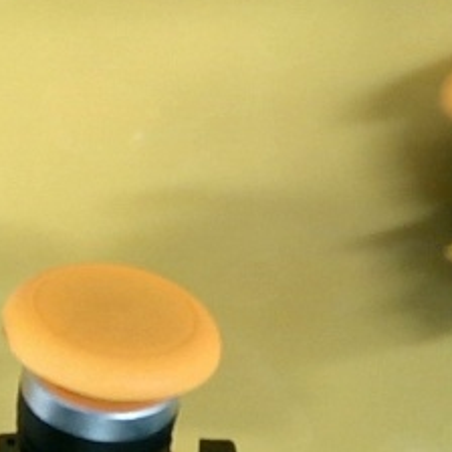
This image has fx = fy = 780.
Q: how wide the orange-yellow round-capped button at 111,333 is? (in centimeters)
A: I'd say 3.5 centimeters.
